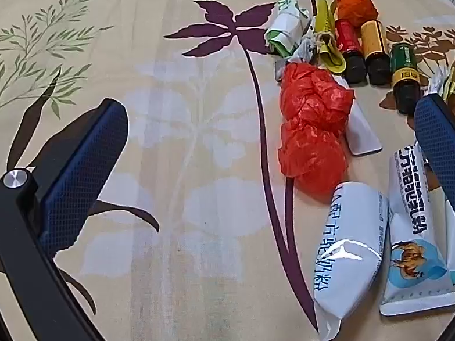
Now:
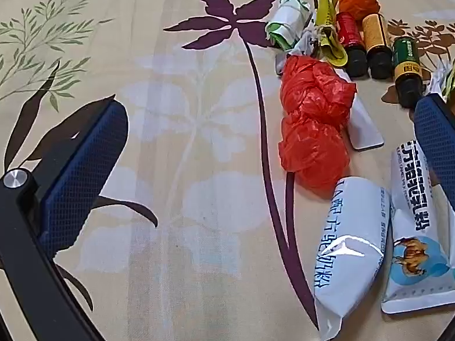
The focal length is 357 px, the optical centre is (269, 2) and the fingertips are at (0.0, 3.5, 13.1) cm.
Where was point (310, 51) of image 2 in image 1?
[309, 58]
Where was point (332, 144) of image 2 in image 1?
[331, 150]
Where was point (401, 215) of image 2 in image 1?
[399, 219]
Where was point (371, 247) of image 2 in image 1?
[369, 251]
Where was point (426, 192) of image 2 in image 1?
[423, 196]
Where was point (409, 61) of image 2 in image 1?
[407, 67]
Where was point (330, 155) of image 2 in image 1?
[329, 160]
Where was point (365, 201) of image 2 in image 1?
[364, 206]
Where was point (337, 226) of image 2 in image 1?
[336, 230]
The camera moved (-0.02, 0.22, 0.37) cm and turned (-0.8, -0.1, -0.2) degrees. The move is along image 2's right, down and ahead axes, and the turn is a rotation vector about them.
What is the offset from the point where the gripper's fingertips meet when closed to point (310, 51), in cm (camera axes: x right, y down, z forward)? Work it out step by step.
Match in image 1: (309, 58)
Lens distortion: small
With the camera's turn undone = (309, 58) rotated by (0.8, 0.1, 0.2) degrees = (309, 53)
Disparity in y = 53 − 51 = 2 px, too small to triangulate
Depth ≈ 30.8 cm
Right of the camera = (x − centre x) × depth ÷ focal length = (310 − 269) × 30.8 ÷ 357 = 3.5 cm
Down from the camera = (y − centre y) × depth ÷ focal length = (51 − 2) × 30.8 ÷ 357 = 4.2 cm
Offset = (right, down, depth) − fingertips = (3.5, 4.2, 30.8) − (0.0, 3.5, 13.1) = (3.5, 0.7, 17.7) cm
Between the fingers? no
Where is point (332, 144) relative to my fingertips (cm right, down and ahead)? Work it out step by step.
Match in image 1: (331, 150)
Lens distortion: too large to triangulate
Depth ≈ 20.0 cm
Right of the camera ≈ 3.8 cm
Down from the camera ≈ 8.5 cm
Offset = (right, down, depth) − fingertips = (3.8, 8.5, 20.0) − (0.0, 3.5, 13.1) = (3.8, 5.0, 6.9) cm
Between the fingers? no
